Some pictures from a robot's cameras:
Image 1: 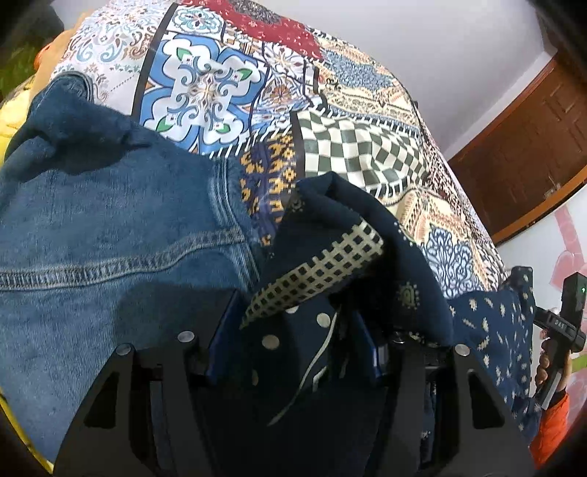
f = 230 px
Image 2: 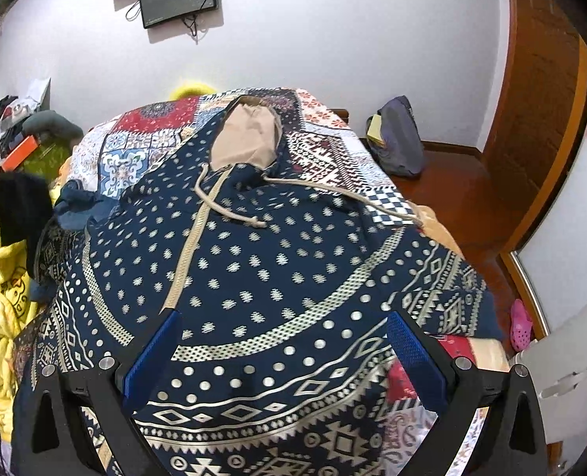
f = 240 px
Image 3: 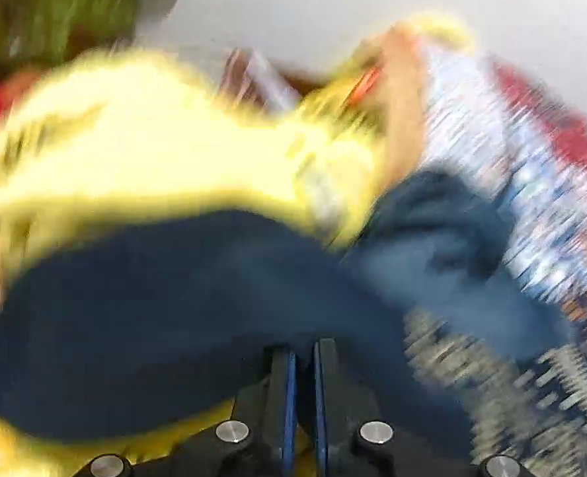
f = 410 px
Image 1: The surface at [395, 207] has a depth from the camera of 17.9 cm.
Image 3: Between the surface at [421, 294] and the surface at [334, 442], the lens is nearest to the surface at [334, 442].
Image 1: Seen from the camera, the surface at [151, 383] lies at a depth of 5.6 cm.
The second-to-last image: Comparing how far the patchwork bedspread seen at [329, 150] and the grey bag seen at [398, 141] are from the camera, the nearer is the patchwork bedspread.
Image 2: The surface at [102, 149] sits 42.5 cm from the camera.
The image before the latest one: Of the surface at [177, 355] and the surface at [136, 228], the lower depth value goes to the surface at [177, 355].
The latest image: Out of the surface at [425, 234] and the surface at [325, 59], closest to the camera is the surface at [425, 234].
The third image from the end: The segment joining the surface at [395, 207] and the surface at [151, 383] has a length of 20.1 cm.
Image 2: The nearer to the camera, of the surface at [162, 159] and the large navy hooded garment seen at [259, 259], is the large navy hooded garment seen at [259, 259].
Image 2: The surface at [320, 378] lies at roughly 17.1 cm from the camera.
